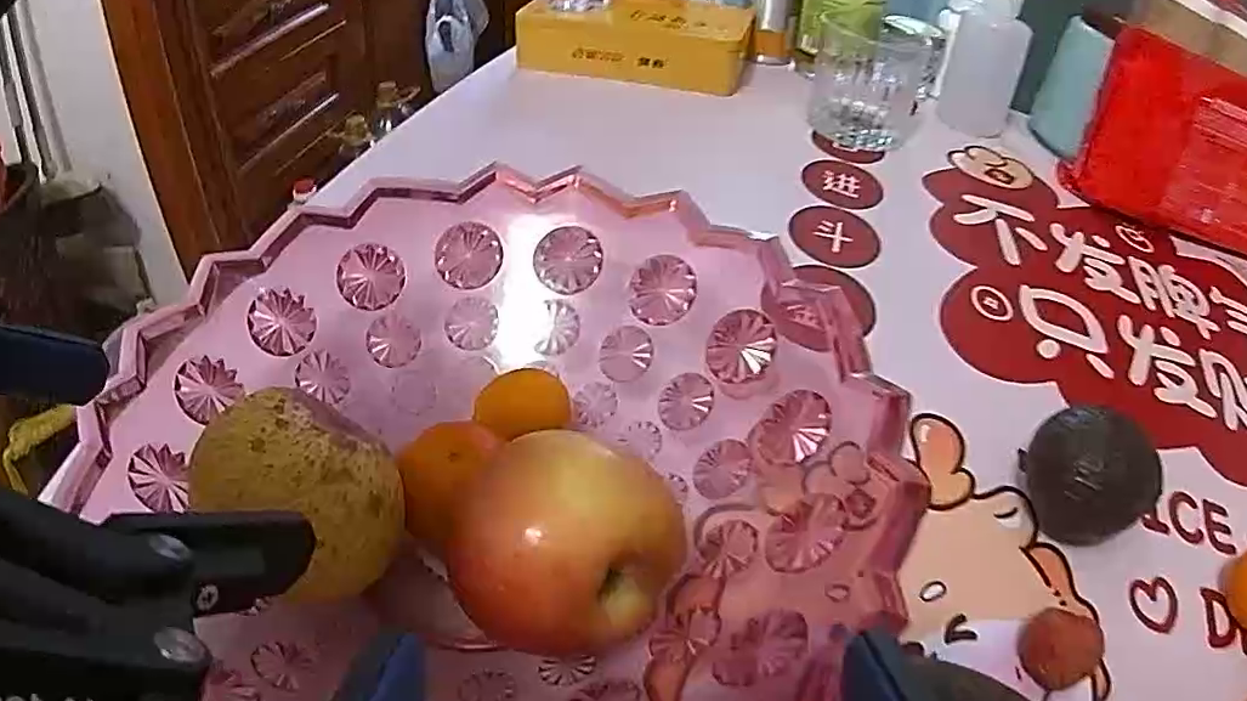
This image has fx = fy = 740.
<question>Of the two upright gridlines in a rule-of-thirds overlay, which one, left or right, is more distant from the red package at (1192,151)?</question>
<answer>Left.</answer>
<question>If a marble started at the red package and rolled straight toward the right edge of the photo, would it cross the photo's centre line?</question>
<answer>No.</answer>
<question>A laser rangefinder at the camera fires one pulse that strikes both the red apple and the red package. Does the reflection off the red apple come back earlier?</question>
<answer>Yes.</answer>
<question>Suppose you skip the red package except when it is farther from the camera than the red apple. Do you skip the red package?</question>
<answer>No.</answer>
